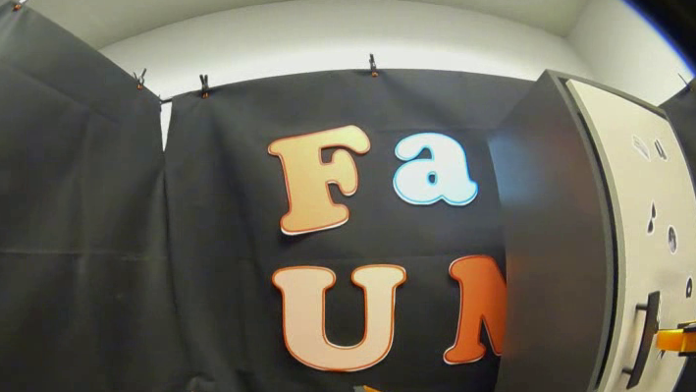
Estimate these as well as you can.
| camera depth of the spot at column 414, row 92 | 956 millimetres |
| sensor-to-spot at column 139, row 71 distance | 802 millimetres |
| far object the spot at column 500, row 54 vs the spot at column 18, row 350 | The spot at column 500, row 54 |
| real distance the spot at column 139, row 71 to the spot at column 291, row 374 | 1179 millimetres |
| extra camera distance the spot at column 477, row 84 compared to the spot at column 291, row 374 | 243 millimetres |
